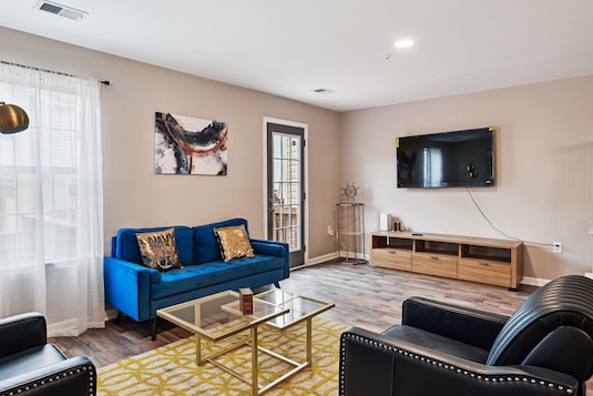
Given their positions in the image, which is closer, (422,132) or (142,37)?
(142,37)

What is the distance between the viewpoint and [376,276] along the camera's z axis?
5147 mm

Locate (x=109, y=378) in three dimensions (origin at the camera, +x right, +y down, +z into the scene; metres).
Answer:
(-1.25, 1.20, 2.36)

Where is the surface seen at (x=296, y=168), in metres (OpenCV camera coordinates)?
(-0.01, -0.46, 5.70)

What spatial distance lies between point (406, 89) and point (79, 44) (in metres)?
3.81

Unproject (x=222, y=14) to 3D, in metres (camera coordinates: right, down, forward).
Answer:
(-0.55, -1.35, 2.75)

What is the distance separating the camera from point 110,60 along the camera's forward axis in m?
3.49

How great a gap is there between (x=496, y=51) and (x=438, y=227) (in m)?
2.63

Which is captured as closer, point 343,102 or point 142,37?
point 142,37

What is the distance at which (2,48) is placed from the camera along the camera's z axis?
2.87 metres

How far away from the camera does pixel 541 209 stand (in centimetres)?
474

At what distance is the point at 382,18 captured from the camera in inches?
113

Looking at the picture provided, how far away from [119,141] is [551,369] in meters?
3.63

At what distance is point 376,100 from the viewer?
18.5 feet

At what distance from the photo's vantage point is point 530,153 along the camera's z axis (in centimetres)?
481

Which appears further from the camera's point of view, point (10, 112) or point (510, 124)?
point (510, 124)

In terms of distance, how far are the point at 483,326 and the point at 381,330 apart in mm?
1341

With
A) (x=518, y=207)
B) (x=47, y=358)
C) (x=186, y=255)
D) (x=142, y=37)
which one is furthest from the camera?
(x=518, y=207)

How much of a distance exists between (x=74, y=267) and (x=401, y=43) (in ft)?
11.6

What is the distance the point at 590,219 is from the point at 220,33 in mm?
4559

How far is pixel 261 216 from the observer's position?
508 cm

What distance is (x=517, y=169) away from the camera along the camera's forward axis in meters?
4.91

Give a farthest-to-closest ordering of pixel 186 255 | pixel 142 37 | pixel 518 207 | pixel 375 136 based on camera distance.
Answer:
pixel 375 136 → pixel 518 207 → pixel 186 255 → pixel 142 37
